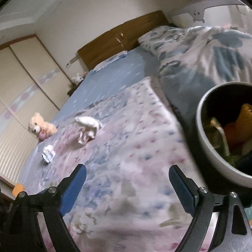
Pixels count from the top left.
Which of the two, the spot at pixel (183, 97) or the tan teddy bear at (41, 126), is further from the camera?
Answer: the tan teddy bear at (41, 126)
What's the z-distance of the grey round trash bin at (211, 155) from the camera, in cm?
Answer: 11.7 cm
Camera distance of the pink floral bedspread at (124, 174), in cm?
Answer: 17.8 cm
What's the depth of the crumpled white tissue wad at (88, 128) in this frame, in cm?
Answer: 28.9 cm
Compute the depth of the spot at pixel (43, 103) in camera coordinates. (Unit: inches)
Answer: 64.1 in
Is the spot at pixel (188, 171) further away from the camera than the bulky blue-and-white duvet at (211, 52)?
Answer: no
